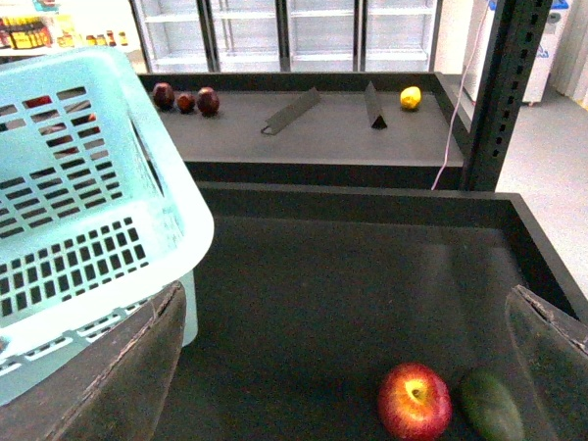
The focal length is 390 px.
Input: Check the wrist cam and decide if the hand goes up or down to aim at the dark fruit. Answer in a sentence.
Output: To point right at the dark fruit, the image-frame shift for the gripper is down.
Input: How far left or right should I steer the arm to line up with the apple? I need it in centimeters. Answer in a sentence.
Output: To be in line with the apple, the fingertips should slide 10.0 cm right.
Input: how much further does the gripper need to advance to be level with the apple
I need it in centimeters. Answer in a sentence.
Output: Projected onto the approach axis, the distance from the fingertips to the apple comes to 18.5 cm.
